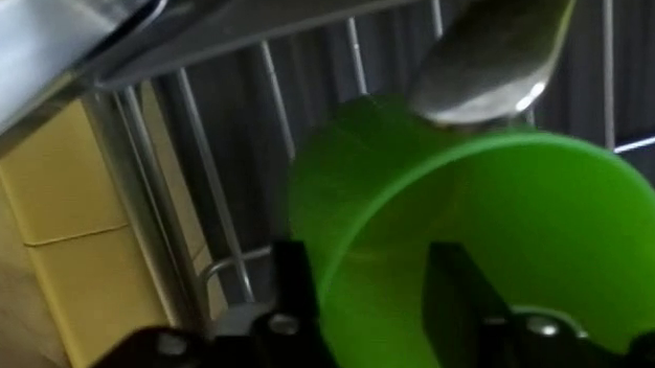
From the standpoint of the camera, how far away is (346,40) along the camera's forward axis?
11.28 inches

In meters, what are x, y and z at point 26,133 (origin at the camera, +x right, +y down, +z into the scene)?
(-0.057, -0.010, 0.141)

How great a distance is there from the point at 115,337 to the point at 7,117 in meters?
0.246

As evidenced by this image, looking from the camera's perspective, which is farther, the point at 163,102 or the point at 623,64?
the point at 623,64

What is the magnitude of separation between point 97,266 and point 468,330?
0.238 meters

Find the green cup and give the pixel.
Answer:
(555, 222)

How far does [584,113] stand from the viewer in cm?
32.0

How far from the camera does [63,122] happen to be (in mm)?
309

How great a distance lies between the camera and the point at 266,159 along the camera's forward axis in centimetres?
29.6

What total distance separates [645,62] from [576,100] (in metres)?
0.029

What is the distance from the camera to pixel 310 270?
0.156 meters

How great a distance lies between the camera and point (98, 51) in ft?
0.493

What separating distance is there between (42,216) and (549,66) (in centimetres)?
25.6

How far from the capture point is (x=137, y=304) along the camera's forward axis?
356 mm

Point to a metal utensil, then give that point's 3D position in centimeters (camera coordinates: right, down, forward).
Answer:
(492,64), at (2.7, -2.0, 13.4)

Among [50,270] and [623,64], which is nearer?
[623,64]

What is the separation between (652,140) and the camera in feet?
1.073

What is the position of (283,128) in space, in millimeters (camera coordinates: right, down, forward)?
(-17, -21, 292)
